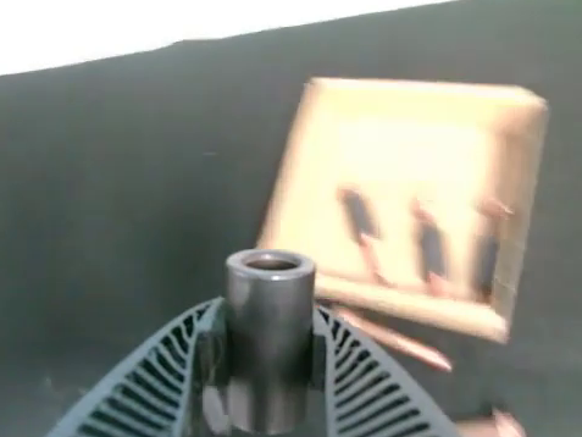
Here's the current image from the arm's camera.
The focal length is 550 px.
which of the dark cylindrical sleeve seen at (270, 283) and the point at (487, 50) does the camera see from farther away
the point at (487, 50)
How far back from the open cardboard box seen at (300, 177) is the point at (343, 20) along the optical axis, in cm?
about 8.8 cm
Between the point at (127, 256) and the point at (438, 200), what's closest to the camera?
the point at (438, 200)
Distance from the point at (487, 50) to the point at (395, 198), in cm?
about 13.9 cm
i need the depth for the point at (28, 258)
(Unit: cm)
about 51.2 cm
Going by depth from the camera, is the point at (395, 198) the nearer one relative to the point at (151, 208)?
yes
